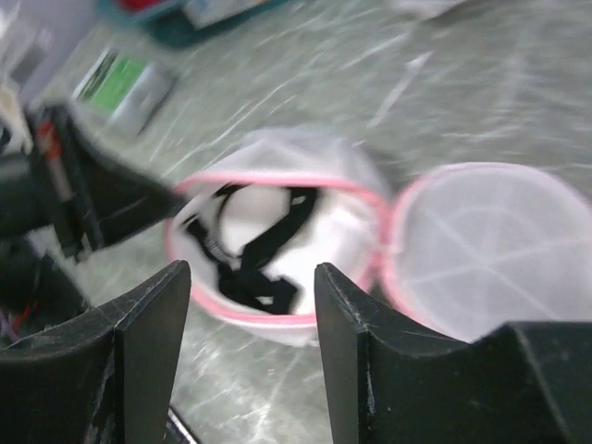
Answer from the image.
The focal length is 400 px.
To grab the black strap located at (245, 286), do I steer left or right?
Left.
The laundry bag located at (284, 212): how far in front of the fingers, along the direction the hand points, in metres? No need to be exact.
0.13 metres.
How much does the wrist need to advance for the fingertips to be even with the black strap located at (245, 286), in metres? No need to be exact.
0.08 metres.
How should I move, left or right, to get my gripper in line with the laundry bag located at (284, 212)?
Right.
